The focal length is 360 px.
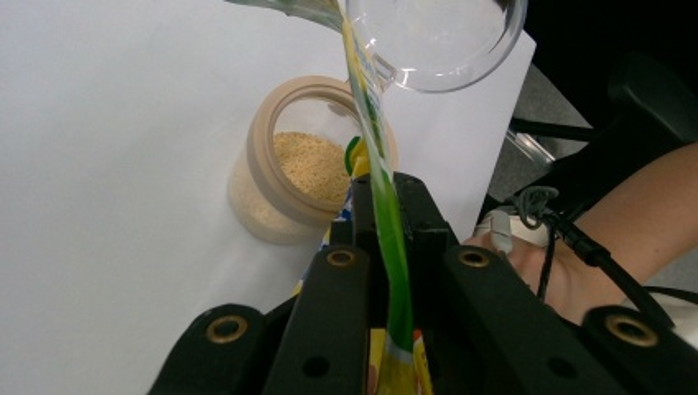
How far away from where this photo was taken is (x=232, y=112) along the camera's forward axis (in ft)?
0.859

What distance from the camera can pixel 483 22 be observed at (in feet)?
0.524

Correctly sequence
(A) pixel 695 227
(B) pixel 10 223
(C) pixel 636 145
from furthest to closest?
(C) pixel 636 145 → (A) pixel 695 227 → (B) pixel 10 223

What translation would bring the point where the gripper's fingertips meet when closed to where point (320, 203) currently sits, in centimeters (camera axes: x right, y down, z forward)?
(-2.4, 0.1, 5.9)

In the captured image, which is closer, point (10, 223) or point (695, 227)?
point (10, 223)

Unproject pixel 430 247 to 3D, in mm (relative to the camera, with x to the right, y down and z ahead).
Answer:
(18, 11, 79)

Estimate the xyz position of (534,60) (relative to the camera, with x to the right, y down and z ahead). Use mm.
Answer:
(645, -480, 1236)

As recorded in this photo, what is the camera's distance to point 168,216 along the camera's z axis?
0.745 ft

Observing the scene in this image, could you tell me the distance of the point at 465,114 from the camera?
36.2 cm

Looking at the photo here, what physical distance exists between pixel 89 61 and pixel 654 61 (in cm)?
49.5

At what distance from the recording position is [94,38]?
23.4 centimetres

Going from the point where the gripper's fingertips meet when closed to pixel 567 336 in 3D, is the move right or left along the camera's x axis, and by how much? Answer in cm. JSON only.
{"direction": "right", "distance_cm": 2.3}

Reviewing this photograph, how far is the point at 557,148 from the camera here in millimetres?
1404

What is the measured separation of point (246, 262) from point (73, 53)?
17.3 cm

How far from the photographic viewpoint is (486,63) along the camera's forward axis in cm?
16.7

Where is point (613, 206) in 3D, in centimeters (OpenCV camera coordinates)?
(21.1, 0.7, 28.4)

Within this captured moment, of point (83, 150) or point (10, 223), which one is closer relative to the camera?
point (10, 223)

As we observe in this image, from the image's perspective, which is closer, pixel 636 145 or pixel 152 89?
pixel 152 89

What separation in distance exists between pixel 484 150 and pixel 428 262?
31.3 cm

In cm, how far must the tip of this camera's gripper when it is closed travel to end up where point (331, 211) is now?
6.3

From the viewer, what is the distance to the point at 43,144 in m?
0.208

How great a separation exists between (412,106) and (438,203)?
0.310 feet

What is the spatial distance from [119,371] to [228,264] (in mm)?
81

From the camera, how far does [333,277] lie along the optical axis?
0.225ft

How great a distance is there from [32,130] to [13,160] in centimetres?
2.0

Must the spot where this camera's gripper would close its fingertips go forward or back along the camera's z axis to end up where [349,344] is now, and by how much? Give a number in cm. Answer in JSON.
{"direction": "back", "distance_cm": 5.9}

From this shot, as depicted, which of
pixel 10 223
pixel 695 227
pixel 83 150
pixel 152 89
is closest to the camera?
pixel 10 223
